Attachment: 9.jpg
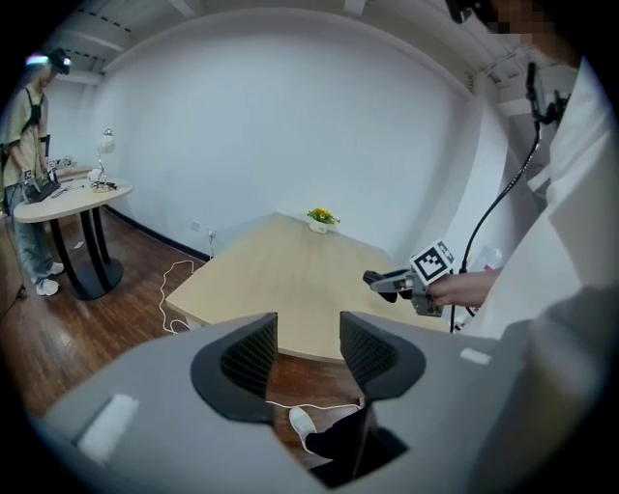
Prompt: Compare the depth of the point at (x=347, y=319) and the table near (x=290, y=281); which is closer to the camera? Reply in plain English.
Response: Pretty sure it's the point at (x=347, y=319).

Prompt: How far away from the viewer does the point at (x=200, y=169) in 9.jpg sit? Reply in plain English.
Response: 1.036 m, roughly.

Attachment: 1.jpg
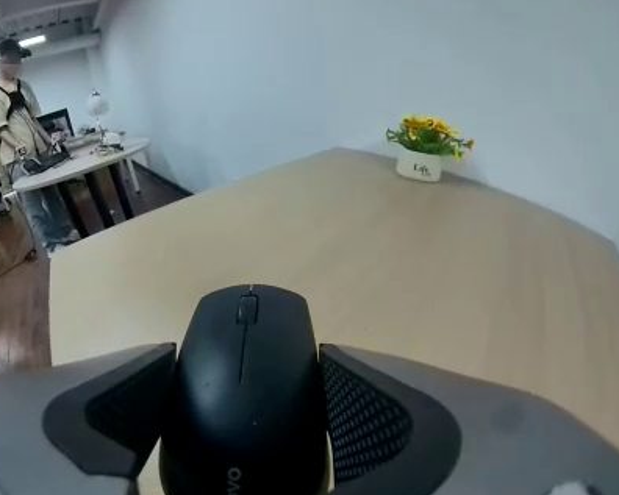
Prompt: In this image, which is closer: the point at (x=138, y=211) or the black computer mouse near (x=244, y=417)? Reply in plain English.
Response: Pretty sure it's the black computer mouse near (x=244, y=417).

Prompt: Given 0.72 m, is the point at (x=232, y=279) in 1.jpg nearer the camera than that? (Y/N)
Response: Y.

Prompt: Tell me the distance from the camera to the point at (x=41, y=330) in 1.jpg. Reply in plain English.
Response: That's 0.800 m.

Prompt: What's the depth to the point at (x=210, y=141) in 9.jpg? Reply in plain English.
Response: It's roughly 0.943 m from the lens.

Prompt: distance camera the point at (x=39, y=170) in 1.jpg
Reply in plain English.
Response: About 0.840 m from the camera.

